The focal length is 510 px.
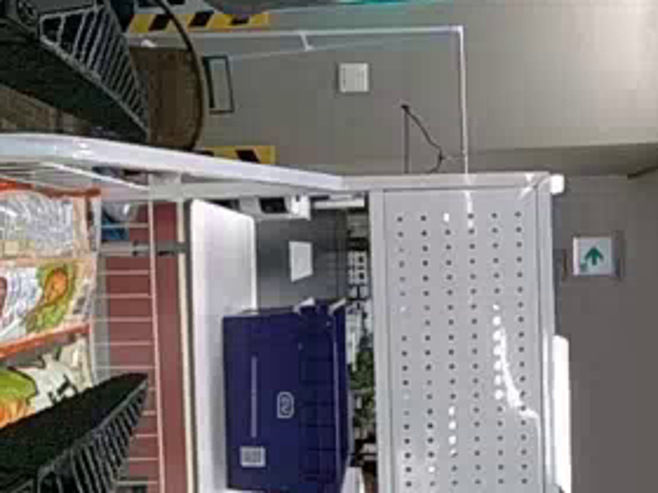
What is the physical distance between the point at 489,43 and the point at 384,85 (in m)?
0.48

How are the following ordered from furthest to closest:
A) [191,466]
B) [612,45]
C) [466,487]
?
[612,45] → [191,466] → [466,487]

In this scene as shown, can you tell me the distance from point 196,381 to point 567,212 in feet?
8.35

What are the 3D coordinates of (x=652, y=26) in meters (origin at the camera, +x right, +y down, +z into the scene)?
(1.344, -0.915, 2.069)

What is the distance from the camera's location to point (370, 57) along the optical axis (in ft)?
7.29

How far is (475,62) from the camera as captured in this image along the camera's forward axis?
2148 mm

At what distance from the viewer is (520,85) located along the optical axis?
2.12m

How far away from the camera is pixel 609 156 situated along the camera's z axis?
229.2 cm

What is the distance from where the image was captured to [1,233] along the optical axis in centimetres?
35.6

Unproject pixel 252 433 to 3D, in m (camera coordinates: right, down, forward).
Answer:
(-0.215, 0.529, 1.435)

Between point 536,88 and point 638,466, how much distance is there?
2.21 metres

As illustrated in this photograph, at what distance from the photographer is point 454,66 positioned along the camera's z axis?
2176mm

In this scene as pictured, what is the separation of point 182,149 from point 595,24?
176.6 cm

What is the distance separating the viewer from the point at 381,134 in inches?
87.14

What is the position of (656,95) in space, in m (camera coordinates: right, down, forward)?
(1.363, -0.631, 2.065)

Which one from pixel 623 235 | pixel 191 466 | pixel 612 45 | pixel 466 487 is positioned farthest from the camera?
pixel 623 235

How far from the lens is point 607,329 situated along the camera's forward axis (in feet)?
10.22

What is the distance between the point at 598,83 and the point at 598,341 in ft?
5.79

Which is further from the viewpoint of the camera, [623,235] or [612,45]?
[623,235]

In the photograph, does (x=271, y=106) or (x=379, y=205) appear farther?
(x=271, y=106)

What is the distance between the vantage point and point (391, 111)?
220.9 centimetres

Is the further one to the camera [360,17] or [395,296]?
[360,17]

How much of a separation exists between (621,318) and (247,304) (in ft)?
7.86
